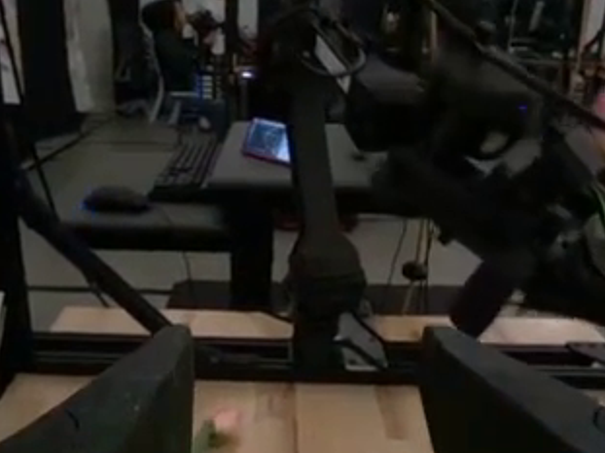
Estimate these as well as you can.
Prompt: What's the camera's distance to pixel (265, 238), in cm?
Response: Roughly 106.8 cm

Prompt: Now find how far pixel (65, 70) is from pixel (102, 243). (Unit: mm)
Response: Roughly 4718 mm

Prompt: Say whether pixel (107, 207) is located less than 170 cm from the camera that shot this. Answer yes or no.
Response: Yes

